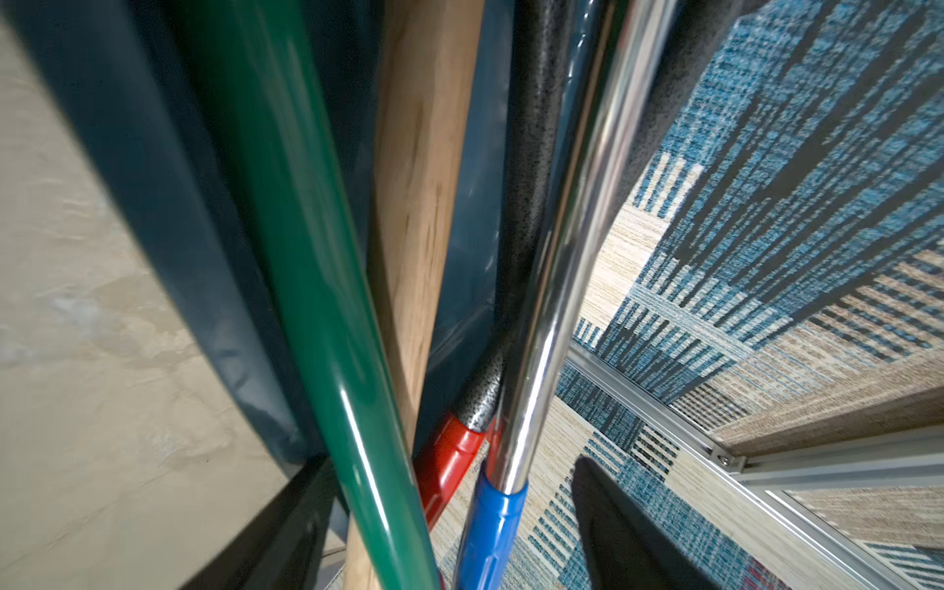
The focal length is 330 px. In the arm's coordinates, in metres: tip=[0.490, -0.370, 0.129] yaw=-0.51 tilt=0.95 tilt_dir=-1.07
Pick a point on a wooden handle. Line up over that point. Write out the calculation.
Wooden handle: at (430, 29)
Where the gripper would land: (405, 422)
Error right in the picture ≈ 0.063 m
Error up in the picture ≈ 0.076 m
Picture right, in the arm's axes = (cos(yaw), sin(yaw)) = (cos(-0.51), sin(-0.51)) = (0.873, -0.488)
Picture up, in the arm's axes = (-sin(yaw), cos(yaw)) = (0.488, 0.873)
Move = error right * picture right + error up * picture up = 0.063 * (0.873, -0.488) + 0.076 * (0.488, 0.873) = (0.092, 0.036) m
Goal = tip + move = (0.490, -0.370) + (0.092, 0.036) = (0.582, -0.334) m
Distance to move = sqrt(0.092^2 + 0.036^2) = 0.099 m
Already lined up (within 0.02 m)? 0.099 >= 0.02, so no
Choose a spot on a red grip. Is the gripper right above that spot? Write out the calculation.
Red grip: at (447, 456)
Where the gripper would land: (405, 422)
Error right in the picture ≈ 0.012 m
Error up in the picture ≈ -0.070 m
Picture right, in the arm's axes = (cos(yaw), sin(yaw)) = (cos(-0.51), sin(-0.51)) = (0.873, -0.488)
Picture up, in the arm's axes = (-sin(yaw), cos(yaw)) = (0.488, 0.873)
Move = error right * picture right + error up * picture up = 0.012 * (0.873, -0.488) + (-0.070) * (0.488, 0.873) = (-0.024, -0.067) m
Goal = tip + move = (0.490, -0.370) + (-0.024, -0.067) = (0.466, -0.437) m
Distance to move = sqrt((-0.024)^2 + (-0.067)^2) = 0.071 m
Lined up (within 0.02 m)? 0.071 >= 0.02, so no
